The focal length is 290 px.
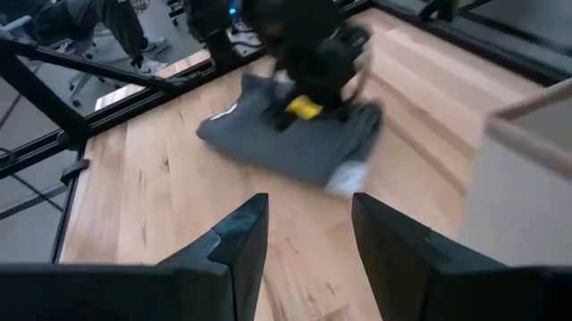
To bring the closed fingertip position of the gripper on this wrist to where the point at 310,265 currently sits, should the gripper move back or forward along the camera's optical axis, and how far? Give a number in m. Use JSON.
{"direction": "forward", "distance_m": 0.214}

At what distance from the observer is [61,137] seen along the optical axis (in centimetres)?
67.0

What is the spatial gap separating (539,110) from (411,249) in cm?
11.5

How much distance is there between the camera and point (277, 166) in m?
0.423

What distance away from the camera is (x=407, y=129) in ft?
1.339

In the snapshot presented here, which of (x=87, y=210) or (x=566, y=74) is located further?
(x=87, y=210)

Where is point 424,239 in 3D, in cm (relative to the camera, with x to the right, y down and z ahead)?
(3.4, 2.0, 7.1)

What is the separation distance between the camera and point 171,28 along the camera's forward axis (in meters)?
3.225

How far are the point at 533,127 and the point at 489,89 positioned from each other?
1.151 feet

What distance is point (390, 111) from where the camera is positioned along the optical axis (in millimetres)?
441

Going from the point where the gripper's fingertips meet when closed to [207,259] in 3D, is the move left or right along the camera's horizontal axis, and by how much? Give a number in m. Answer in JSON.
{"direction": "left", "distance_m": 0.027}

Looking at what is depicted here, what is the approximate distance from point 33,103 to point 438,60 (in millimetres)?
786

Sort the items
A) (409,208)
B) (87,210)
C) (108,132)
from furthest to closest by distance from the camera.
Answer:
(108,132) > (87,210) > (409,208)

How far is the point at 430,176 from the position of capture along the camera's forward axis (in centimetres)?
35.0

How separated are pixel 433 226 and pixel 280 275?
0.176 m

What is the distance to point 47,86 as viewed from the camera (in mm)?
590

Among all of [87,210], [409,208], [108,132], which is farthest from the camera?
[108,132]

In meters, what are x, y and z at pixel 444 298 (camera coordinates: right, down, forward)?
(0.032, 0.028, 0.058)

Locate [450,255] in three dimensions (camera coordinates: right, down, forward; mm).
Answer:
(37, 21, 63)

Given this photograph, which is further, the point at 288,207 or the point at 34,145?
the point at 34,145

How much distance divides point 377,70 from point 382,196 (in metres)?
0.265

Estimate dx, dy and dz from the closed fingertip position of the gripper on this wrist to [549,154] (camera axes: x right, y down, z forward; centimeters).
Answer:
(9.2, -2.0, 0.3)

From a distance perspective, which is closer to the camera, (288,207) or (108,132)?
(288,207)

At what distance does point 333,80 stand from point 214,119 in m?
0.275

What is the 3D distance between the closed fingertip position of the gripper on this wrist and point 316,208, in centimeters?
26.5

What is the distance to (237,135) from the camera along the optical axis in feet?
1.576

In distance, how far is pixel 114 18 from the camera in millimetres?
2023
